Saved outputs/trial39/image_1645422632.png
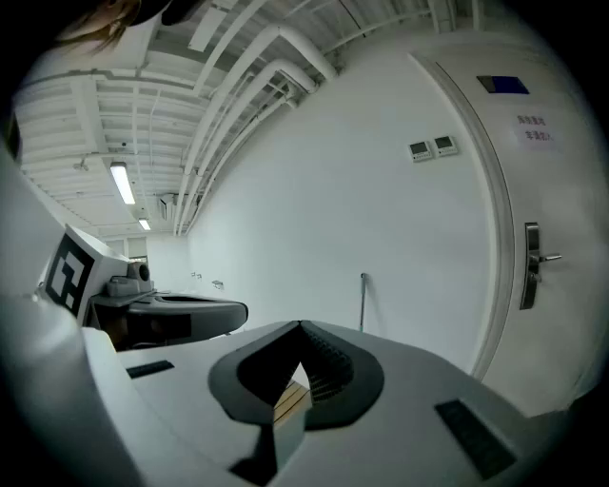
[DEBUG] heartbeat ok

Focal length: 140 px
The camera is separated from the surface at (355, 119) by 63.7 cm.
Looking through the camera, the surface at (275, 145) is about 105.2 cm away.
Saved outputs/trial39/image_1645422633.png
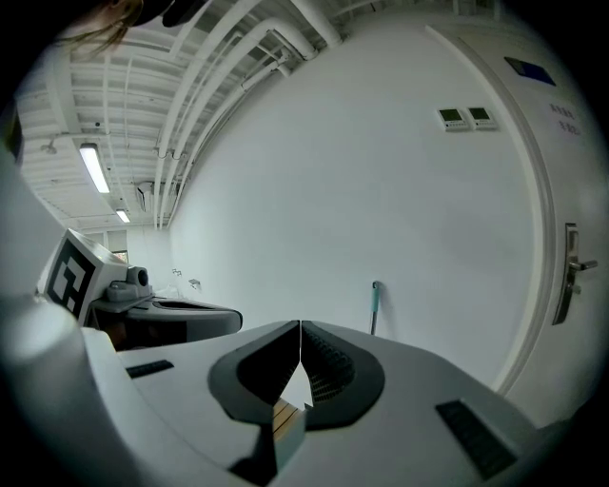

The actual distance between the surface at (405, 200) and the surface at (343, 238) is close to 25.3 cm.
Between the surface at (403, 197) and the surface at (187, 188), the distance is 265.8 cm.
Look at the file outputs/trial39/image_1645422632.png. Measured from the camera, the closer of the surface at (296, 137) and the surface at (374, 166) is the surface at (374, 166).
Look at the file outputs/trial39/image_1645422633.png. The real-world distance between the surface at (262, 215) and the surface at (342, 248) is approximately 48.4 cm.
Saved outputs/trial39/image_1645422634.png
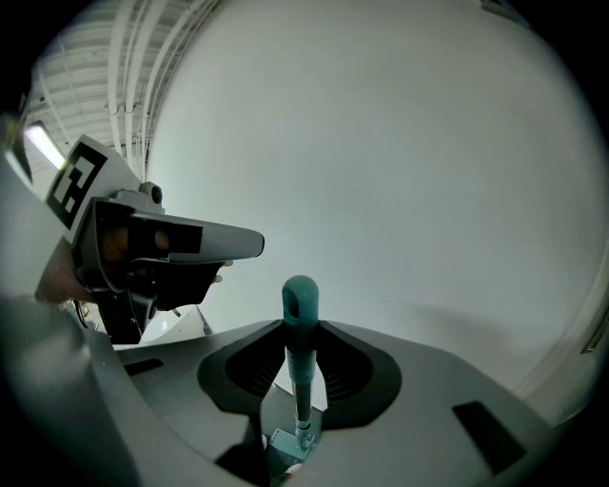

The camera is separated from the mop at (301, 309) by 9.2 cm.
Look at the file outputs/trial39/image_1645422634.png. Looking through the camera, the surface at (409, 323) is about 19.5 cm away.
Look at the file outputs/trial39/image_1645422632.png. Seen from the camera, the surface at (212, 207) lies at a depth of 207.4 cm.
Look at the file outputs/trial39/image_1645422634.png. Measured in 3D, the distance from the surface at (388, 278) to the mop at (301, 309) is 16.9 cm.
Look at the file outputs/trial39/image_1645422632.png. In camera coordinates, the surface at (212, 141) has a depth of 110.3 cm.
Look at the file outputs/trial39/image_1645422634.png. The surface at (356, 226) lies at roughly 20.6 cm from the camera.
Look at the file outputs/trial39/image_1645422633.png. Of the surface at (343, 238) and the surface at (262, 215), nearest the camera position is the surface at (343, 238).
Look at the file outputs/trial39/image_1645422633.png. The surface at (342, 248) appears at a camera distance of 53.1 cm.
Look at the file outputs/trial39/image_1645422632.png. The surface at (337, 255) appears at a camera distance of 78.3 cm.
